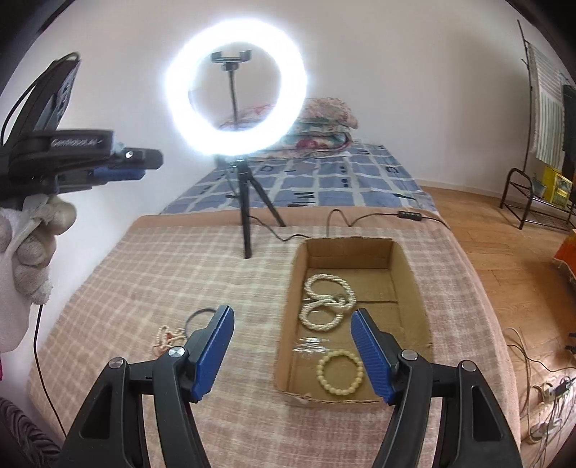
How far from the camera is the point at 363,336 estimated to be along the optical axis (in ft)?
0.319

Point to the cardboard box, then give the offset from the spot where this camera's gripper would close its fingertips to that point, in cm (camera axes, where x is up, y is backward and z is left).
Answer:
[414, 288], offset (-1.5, -13.7, -16.9)

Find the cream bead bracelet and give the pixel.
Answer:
(340, 373)

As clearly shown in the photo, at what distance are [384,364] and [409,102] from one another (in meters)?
1.709

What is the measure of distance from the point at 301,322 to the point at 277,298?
0.216 ft

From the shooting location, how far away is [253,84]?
4.036 feet

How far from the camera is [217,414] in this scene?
0.211 m

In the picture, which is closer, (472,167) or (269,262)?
(269,262)

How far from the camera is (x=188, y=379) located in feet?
0.213

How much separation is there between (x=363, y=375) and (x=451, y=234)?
0.440m

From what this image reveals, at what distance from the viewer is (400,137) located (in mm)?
1313

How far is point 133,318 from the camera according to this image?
0.339 metres

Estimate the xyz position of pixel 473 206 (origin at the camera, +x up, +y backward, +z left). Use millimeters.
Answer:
(323, -1186, -1341)

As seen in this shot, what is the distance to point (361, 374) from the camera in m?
0.229

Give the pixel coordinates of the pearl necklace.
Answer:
(326, 301)

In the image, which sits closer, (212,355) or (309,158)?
(212,355)

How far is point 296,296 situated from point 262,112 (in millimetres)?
1001

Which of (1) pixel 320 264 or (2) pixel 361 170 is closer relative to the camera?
(1) pixel 320 264

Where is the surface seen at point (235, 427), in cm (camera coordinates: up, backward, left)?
(-21.3, -19.8, 6.5)

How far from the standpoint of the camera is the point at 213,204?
72.3 cm
